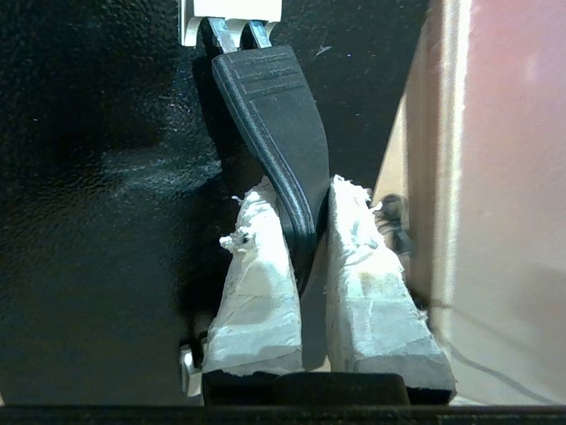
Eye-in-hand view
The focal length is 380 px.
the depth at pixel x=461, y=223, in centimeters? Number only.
48.1
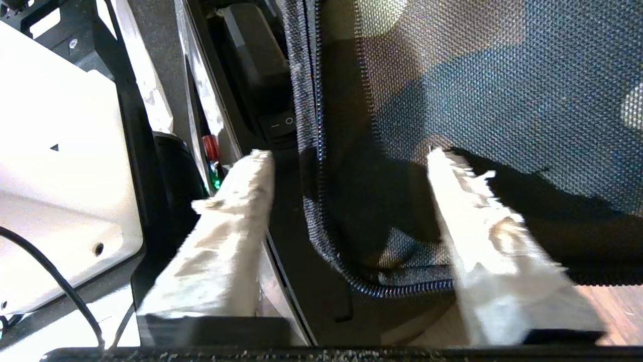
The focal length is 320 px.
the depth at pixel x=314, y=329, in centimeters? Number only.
23.7
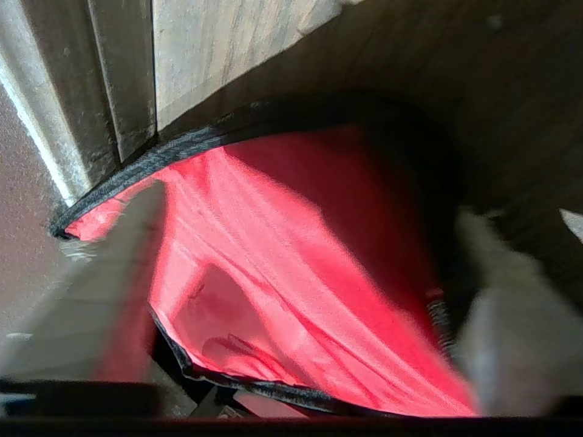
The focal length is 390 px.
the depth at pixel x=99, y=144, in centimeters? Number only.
25.8
